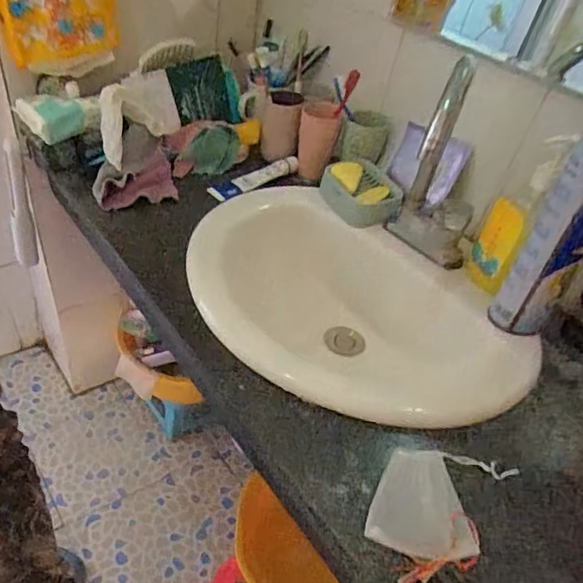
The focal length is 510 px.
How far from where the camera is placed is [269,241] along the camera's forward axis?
872 mm

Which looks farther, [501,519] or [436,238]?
[436,238]

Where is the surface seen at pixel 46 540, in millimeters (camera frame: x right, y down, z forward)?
(-166, 168, 299)

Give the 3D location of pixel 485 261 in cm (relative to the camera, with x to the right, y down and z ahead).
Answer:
(24.5, -3.1, 73.8)

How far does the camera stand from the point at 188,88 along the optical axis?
3.078 feet

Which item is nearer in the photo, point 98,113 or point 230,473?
point 98,113

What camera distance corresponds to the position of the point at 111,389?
1.366 meters

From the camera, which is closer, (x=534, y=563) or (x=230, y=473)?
(x=534, y=563)

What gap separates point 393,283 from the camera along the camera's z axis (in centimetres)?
82.0

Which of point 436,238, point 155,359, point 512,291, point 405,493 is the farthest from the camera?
point 155,359

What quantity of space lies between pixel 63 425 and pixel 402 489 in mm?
1065

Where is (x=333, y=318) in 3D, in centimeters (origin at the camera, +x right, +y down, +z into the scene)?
(6.3, 4.7, 85.0)

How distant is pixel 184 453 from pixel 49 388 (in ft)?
1.511

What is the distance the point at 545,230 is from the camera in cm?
62.7

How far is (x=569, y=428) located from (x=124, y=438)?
102.6 cm

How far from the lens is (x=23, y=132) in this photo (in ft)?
2.791

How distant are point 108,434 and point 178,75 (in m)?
0.864

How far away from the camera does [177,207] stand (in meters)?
0.842

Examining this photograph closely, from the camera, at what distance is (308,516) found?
0.484 m

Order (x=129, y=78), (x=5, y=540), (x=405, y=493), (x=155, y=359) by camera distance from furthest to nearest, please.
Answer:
(x=155, y=359) > (x=129, y=78) > (x=405, y=493) > (x=5, y=540)

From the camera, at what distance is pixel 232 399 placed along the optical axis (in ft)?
1.864

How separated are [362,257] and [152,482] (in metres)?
0.776

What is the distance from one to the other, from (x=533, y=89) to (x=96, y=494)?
3.661 feet
